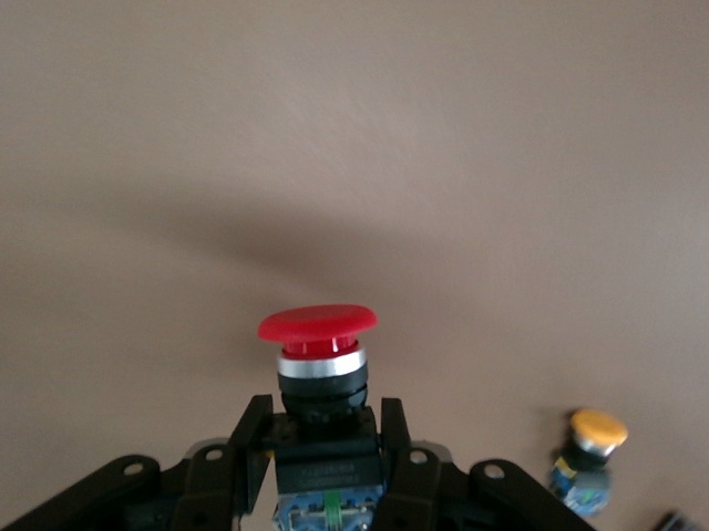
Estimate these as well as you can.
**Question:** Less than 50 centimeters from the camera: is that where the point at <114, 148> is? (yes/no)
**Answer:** Yes

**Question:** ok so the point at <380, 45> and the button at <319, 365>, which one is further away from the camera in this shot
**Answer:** point at <380, 45>

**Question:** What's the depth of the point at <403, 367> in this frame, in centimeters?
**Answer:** 33.7

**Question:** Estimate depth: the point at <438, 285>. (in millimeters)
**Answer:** 325

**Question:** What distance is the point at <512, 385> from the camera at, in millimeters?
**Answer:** 349

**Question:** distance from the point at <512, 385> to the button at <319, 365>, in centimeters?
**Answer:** 26.2

